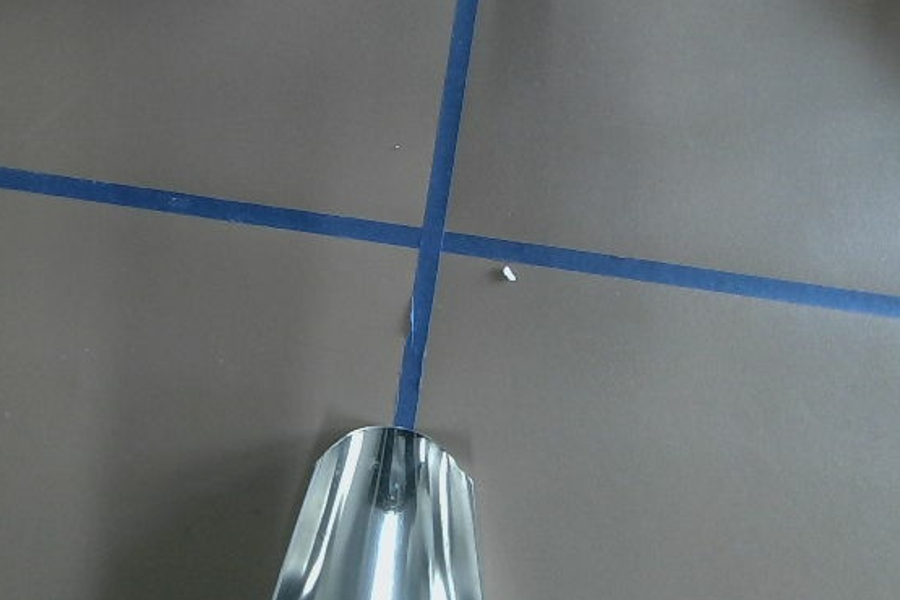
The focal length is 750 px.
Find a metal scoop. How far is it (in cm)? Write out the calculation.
Location: (383, 557)
Edges: (294, 531), (474, 531)
Size in the image = 474 - 294 = 180 px
Actual size ≈ 8.1 cm
Depth = focal length * actual size / size in the image = 750 * 8.1 / 180 = 33.8 cm
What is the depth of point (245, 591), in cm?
34.8
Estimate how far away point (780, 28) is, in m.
0.356
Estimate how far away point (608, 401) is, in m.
0.351
